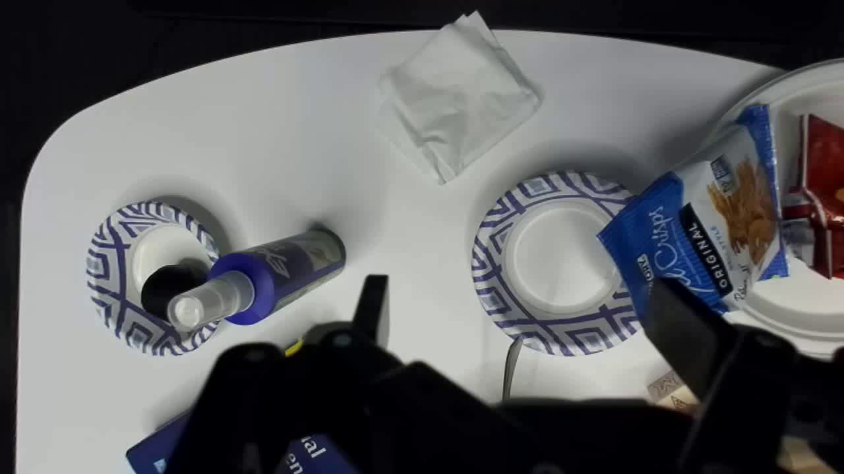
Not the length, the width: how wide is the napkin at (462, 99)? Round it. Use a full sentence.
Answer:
The physical width of the napkin at (462, 99) comes out to 12 cm.
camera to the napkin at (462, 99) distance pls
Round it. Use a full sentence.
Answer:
Along the camera's viewing axis, the napkin at (462, 99) is 41 cm out.
